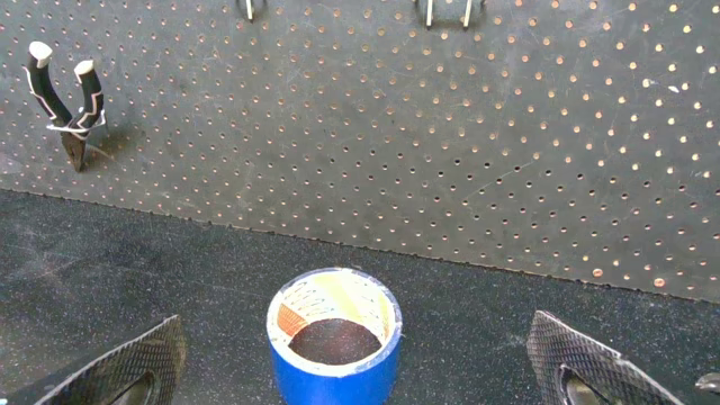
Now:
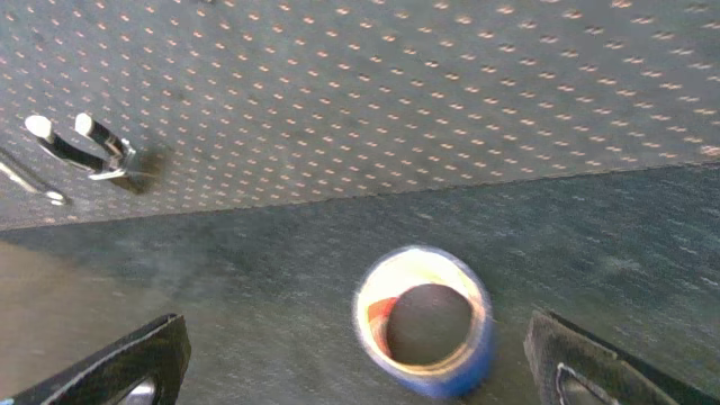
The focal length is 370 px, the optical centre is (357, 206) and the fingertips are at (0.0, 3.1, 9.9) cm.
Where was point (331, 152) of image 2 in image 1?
[291, 182]
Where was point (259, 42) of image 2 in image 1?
[273, 64]
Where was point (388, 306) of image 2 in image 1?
[297, 327]
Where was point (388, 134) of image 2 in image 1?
[349, 180]
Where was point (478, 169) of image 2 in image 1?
[414, 238]
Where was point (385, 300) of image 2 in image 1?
[297, 317]
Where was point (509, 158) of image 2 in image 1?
[443, 234]
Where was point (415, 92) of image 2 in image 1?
[383, 148]
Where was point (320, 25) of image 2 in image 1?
[327, 67]
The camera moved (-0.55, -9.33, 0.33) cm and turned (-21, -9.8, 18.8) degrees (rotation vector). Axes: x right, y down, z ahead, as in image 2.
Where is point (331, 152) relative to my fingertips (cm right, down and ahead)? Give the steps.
Same point in image 1: (291, 182)
Lens distortion: small
Corrected for the turn = (291, 182) rotated by (21, 9.8, -18.8) degrees = (324, 55)
Parallax in y = 55 - 152 = -97 px
Pixels from centre = 55 - 206 = -151 px
Depth = (focal length · move down - pixels from centre · move ahead) / parallax = (370 · (-9.33) - (-151) · 0.33) / (-97) = (-3452.1 - (-49.83)) / (-97) = -3402.27 / (-97) = 35.1 cm
Right of the camera = (x - centre x) · depth / focal length = (331 - 357) · 35.1 / 370 = -2.5 cm
Down from the camera = (y - centre y) · depth / focal length = (152 - 206) · 35.1 / 370 = -5.1 cm
From the fingertips = (right, down, depth) - fingertips = (-2.5, -5.1, 35.1) - (0.0, 3.1, 9.9) = (-2.5, -8.2, 25.2) cm
Would the fingertips close on that exact spot? no
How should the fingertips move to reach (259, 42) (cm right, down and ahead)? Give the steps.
Same point in image 1: (273, 64)
Lens distortion: small
Corrected for the turn = (273, 64) rotated by (21, 9.8, -18.8) degrees = (252, -79)
Parallax in y = -79 - 42 = -121 px
Pixels from centre = -79 - 206 = -285 px
Depth = (focal length · move down - pixels from centre · move ahead) / parallax = (370 · (-9.33) - (-285) · 0.33) / (-121) = (-3452.1 - (-94.05)) / (-121) = -3358.05 / (-121) = 27.8 cm
Right of the camera ≈ -7.5 cm
Down from the camera ≈ -12.4 cm
From the fingertips = (right, down, depth) - fingertips = (-7.5, -12.4, 27.8) - (0.0, 3.1, 9.9) = (-7.5, -15.5, 17.9) cm
Would the fingertips close on that exact spot? no
